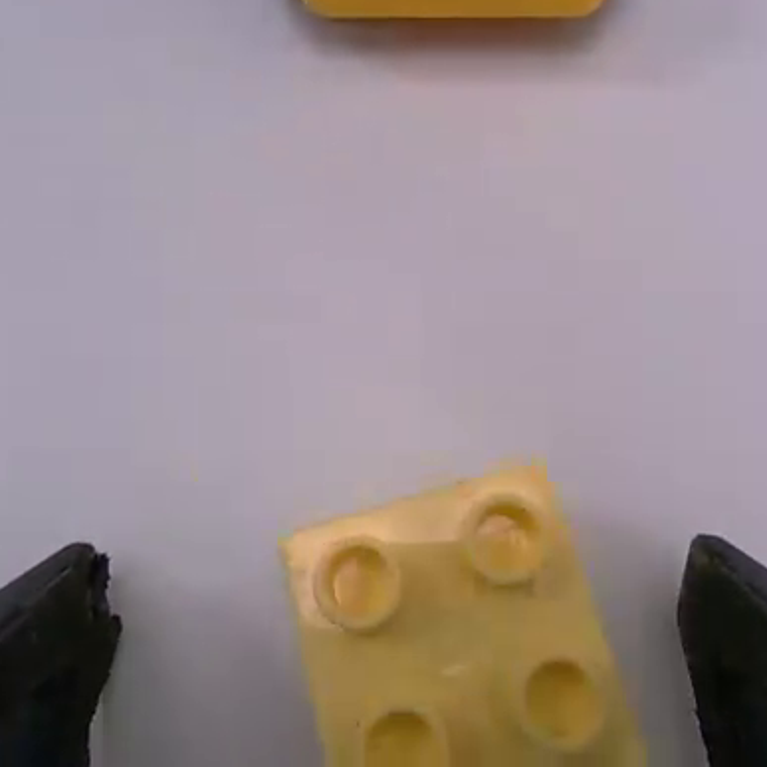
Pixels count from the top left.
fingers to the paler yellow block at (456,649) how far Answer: About 1.4 centimetres
